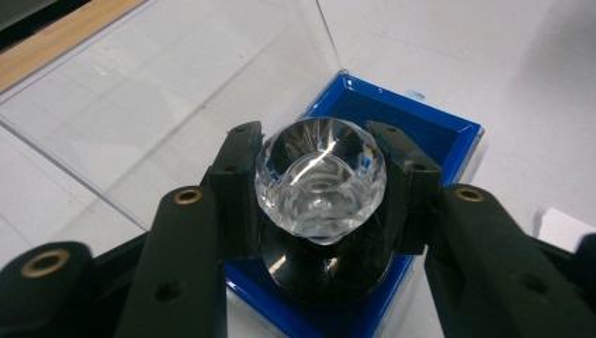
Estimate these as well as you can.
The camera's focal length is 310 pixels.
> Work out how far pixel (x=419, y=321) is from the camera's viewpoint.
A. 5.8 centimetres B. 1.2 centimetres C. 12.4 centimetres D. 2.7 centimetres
C. 12.4 centimetres
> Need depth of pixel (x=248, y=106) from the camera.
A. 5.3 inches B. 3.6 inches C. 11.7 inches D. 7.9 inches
D. 7.9 inches
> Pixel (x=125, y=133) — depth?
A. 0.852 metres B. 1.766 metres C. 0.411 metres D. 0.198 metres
D. 0.198 metres
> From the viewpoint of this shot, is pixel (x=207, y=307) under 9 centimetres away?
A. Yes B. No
A. Yes
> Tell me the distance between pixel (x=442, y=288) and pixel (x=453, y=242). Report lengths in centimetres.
1.3 centimetres
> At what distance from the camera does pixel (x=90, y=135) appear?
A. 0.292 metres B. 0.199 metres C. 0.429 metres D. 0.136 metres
B. 0.199 metres
